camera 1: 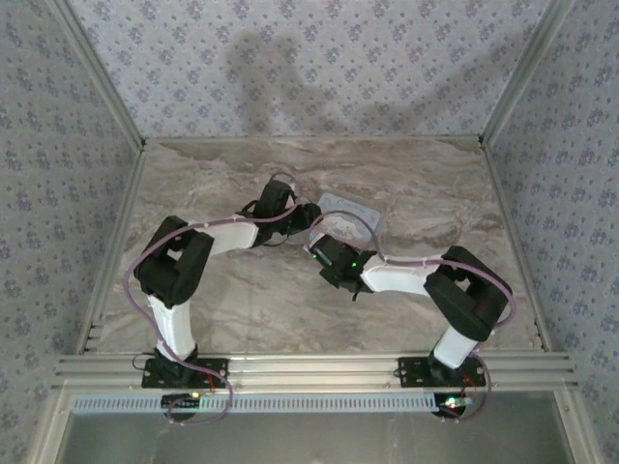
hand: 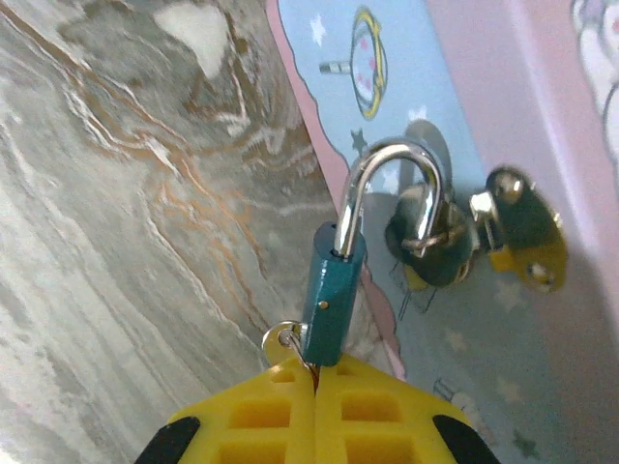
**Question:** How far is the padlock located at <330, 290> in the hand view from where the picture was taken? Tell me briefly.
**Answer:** Approximately 3.0 inches.

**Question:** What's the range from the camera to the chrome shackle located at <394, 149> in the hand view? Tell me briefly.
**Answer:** About 2.7 inches.

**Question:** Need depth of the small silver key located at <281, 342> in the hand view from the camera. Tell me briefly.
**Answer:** Roughly 4.3 inches.

